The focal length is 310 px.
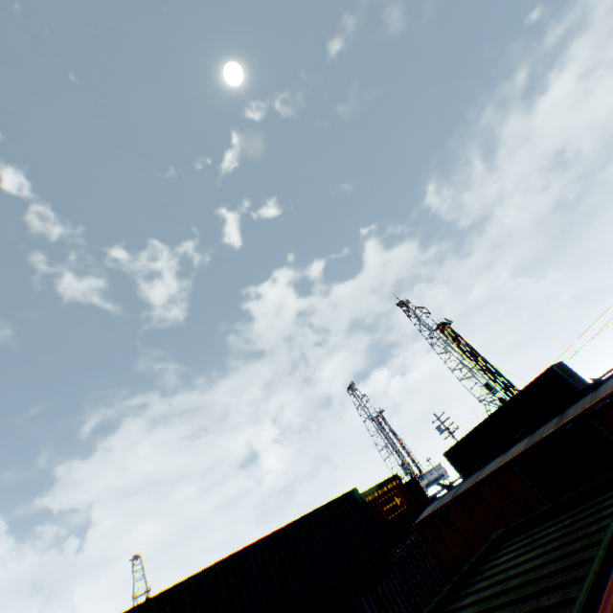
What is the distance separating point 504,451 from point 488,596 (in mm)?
9089

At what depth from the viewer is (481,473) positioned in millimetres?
10523

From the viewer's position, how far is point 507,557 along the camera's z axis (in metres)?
3.96

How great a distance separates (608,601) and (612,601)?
23mm

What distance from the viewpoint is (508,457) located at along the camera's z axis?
964 centimetres

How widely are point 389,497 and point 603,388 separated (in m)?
14.5

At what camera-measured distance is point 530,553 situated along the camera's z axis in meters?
3.59

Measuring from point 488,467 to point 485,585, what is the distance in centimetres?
820

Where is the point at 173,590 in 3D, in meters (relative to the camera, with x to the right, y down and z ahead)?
(-4.38, 9.37, 10.11)

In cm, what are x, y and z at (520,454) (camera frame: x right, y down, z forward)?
(637, 440, 912)

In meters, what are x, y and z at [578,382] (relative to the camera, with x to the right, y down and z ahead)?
(18.67, 5.24, 21.08)

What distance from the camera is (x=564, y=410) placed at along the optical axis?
9.25 meters

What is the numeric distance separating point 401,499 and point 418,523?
26.5 feet

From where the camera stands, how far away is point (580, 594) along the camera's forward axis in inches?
77.7

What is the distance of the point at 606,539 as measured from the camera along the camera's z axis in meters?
2.40

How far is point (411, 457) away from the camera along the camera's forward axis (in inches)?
2948

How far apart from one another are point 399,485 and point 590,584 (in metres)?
20.6

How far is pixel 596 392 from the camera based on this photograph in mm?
8375
